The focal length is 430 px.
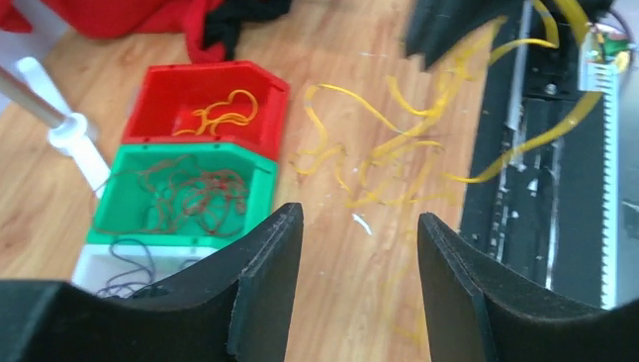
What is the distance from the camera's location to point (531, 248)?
45.4 centimetres

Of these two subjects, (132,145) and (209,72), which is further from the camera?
(209,72)

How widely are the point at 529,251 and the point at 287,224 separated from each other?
41.2 centimetres

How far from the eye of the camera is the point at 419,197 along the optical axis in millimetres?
506

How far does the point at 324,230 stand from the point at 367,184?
0.077 m

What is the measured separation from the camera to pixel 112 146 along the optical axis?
0.628 meters

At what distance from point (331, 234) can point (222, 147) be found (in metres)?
0.161

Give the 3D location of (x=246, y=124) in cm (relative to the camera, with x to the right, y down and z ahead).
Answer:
(-9.7, -7.8, 59.3)

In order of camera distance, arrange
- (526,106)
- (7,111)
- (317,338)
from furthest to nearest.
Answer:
1. (7,111)
2. (526,106)
3. (317,338)

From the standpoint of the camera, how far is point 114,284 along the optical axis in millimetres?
477

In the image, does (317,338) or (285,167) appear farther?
(285,167)

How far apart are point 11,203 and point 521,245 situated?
66.1 centimetres

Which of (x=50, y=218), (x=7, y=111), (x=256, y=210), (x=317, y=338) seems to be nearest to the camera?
(x=317, y=338)

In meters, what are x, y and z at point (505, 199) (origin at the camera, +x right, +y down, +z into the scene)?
(0.220, 0.022, 0.485)

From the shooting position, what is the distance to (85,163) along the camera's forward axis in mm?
597

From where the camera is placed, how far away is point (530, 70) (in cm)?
55.0

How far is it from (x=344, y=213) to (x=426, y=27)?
0.369 m

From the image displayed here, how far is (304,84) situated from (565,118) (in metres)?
0.353

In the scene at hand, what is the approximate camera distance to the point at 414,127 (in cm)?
54.9

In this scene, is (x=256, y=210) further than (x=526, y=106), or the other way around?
(x=526, y=106)

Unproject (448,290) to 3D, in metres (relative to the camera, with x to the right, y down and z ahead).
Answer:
(0.028, 0.024, 0.091)

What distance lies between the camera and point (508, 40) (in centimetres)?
58.0

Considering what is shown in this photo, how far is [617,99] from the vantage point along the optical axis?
506mm
